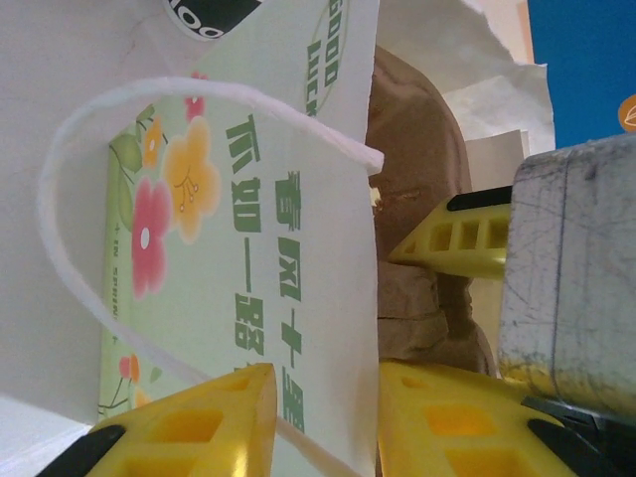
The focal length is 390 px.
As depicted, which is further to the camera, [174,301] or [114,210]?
[114,210]

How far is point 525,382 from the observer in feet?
0.204

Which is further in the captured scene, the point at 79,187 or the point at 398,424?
the point at 79,187

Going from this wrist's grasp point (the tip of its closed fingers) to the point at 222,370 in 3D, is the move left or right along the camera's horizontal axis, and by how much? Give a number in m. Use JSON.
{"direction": "left", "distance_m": 0.034}

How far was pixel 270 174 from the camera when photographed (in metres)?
0.110

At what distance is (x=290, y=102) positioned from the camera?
0.105 meters

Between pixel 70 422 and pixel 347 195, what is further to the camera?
pixel 70 422

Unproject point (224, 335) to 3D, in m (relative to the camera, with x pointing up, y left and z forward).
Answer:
(-0.033, 0.032, 0.131)

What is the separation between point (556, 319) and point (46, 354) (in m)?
0.300

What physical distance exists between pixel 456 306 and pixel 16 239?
0.266 metres

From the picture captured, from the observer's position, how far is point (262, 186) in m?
0.113

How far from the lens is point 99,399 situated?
268 millimetres

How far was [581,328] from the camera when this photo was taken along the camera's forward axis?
0.052 m

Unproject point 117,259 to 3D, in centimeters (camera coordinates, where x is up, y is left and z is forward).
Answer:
(-1.3, 12.1, 23.3)

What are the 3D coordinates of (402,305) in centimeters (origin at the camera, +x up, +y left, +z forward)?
(-2.4, -3.0, 13.9)

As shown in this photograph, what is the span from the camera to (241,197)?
4.83 inches

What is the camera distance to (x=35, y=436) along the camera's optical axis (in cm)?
24.8

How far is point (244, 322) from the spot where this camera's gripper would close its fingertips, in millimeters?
37

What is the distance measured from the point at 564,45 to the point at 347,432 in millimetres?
738

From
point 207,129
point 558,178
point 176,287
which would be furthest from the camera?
point 176,287

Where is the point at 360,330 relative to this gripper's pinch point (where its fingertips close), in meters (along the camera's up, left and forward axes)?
(0.015, -0.007, -0.010)

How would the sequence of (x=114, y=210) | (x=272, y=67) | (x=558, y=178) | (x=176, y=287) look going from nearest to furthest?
(x=558, y=178), (x=272, y=67), (x=176, y=287), (x=114, y=210)

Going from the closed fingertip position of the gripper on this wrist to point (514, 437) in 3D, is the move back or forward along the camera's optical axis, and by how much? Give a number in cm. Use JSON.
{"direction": "back", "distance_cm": 3.4}

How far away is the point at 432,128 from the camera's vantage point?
0.530 feet

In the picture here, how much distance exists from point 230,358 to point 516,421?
9.0 centimetres

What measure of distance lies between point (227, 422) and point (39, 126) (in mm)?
281

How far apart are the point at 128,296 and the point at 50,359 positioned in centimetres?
9.3
